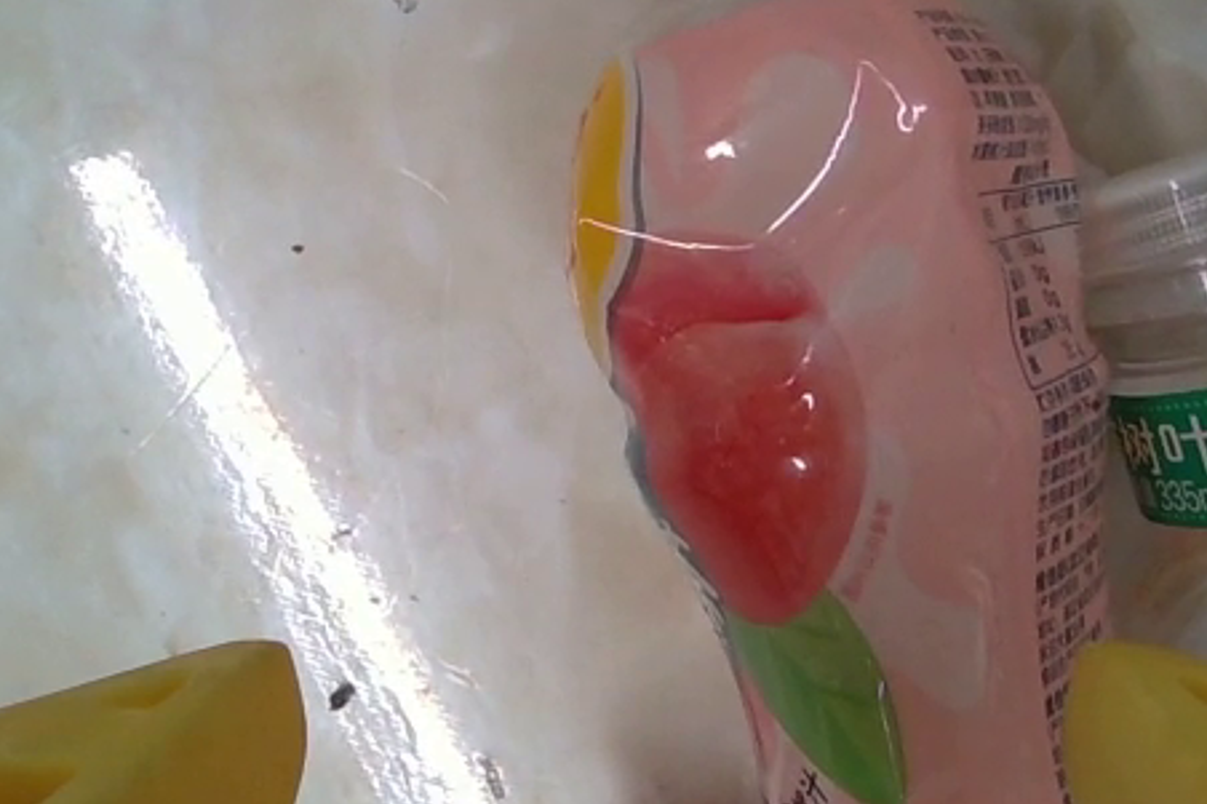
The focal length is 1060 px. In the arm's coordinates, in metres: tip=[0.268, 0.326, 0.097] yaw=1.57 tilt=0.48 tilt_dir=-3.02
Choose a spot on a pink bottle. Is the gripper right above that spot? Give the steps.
Pink bottle: at (853, 450)
Where the gripper would land: (699, 603)
Gap right in the picture: about 0.017 m
Gap up in the picture: about 0.019 m
Picture right, in the arm's axes = (cos(yaw), sin(yaw)) = (cos(1.57), sin(1.57)) = (0.001, 1.000)
Picture up, in the arm's axes = (-sin(yaw), cos(yaw)) = (-1.000, 0.001)
Move = gap right * picture right + gap up * picture up = 0.017 * (0.001, 1.000) + 0.019 * (-1.000, 0.001) = (-0.019, 0.017) m
New position = tip + move = (0.268, 0.326) + (-0.019, 0.017) = (0.249, 0.343) m
Length of the move = sqrt((-0.019)^2 + 0.017^2) = 0.025 m
Lined up (within 0.02 m)? 0.025 >= 0.02, so no
